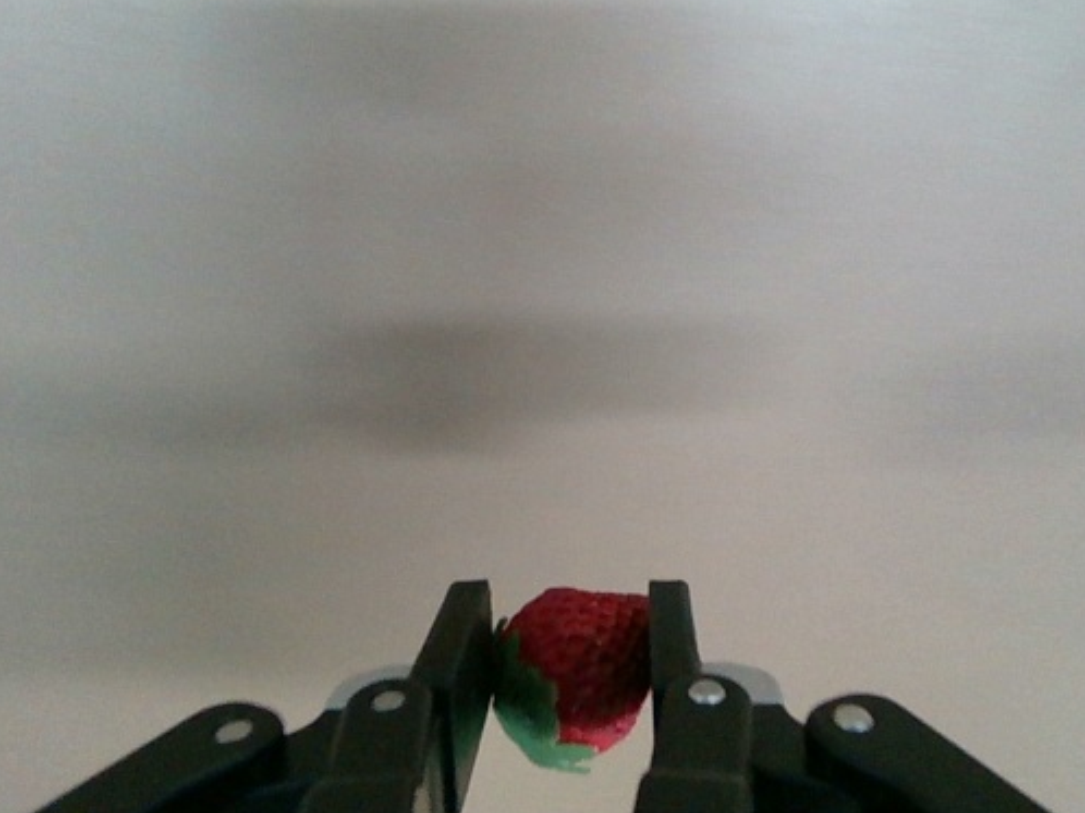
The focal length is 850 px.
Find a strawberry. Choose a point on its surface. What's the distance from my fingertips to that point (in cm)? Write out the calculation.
Where the fingertips would meet: at (568, 624), depth ≈ 16.4 cm
Strawberry: at (571, 683), depth ≈ 14.3 cm
Ahead = object depth − fingertip depth = 14.3 − 16.4 = -2.1 cm
Right of the fingertips ≈ 0.2 cm
Down from the fingertips ≈ 0.2 cm
Straight-line distance = √(ahead² + right² + down²) = √((-2.1)² + 0.2² + 0.2²) = 2.1 cm
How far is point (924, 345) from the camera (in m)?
0.277
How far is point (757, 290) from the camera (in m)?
0.272
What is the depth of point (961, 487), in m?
0.295
